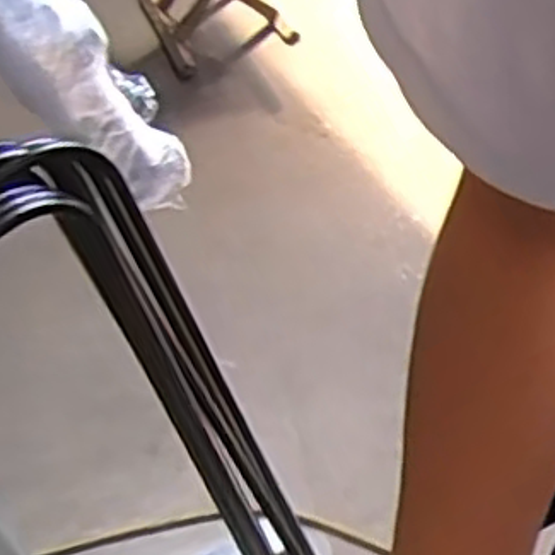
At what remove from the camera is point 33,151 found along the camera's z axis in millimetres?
628

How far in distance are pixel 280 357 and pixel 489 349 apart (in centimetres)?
114.6

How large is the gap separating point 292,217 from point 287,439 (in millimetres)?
422

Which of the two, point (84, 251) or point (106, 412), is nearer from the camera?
point (84, 251)

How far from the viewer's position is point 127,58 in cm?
207.1

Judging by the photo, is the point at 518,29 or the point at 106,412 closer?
the point at 518,29

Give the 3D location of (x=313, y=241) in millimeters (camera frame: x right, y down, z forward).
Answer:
(59, -59, 1616)

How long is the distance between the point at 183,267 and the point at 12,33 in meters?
0.919

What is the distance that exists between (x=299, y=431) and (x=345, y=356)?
147 millimetres

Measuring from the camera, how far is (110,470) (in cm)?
140.0

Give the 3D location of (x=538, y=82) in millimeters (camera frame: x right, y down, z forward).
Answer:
(71, -53, 260)

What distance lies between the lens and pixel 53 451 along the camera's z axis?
138.1cm

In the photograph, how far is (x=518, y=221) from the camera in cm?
31.9

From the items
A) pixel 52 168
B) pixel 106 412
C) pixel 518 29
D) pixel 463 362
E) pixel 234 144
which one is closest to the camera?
pixel 518 29

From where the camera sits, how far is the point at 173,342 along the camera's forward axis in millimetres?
778

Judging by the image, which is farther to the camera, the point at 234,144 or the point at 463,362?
the point at 234,144

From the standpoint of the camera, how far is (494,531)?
352 mm

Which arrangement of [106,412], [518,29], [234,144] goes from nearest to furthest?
[518,29] → [106,412] → [234,144]

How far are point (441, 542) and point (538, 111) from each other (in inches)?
6.58

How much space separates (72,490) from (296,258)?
1.561 feet

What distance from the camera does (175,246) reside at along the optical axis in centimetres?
155.8

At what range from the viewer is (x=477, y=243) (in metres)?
0.322

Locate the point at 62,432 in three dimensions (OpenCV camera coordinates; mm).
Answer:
(-284, 205, 1382)
